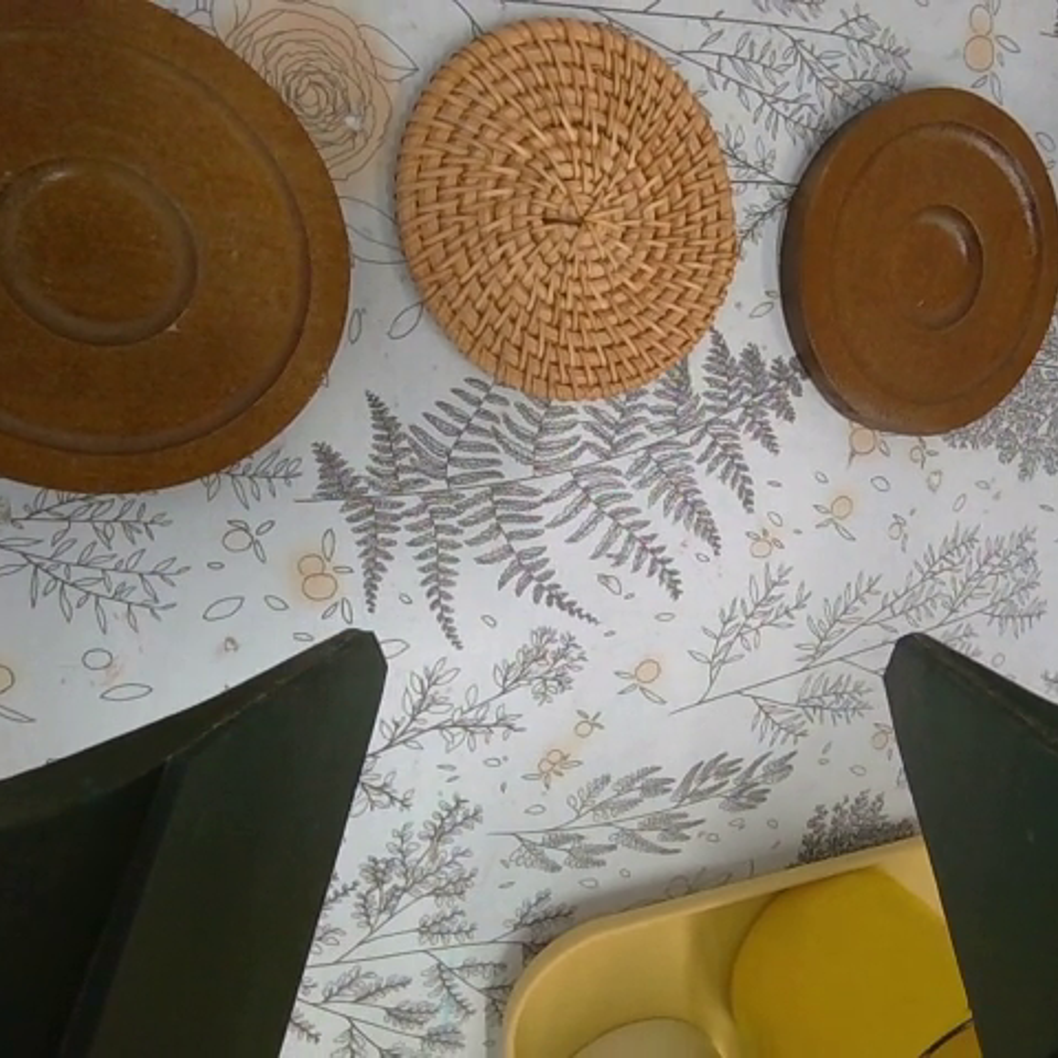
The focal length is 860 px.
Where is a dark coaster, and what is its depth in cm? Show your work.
Position in the image: (920, 247)
Edges: (921, 91), (921, 433)
Apparent span = 433 − 91 = 342 px
Physical span ≈ 10.7 cm
Distance = focal length × physical span / apparent span = 860 × 10.7 / 342 = 26.9 cm
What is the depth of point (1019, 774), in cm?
9.9
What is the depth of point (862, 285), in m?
0.27
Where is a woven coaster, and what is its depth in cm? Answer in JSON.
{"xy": [567, 221], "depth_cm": 23.3}
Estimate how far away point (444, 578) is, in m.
0.25
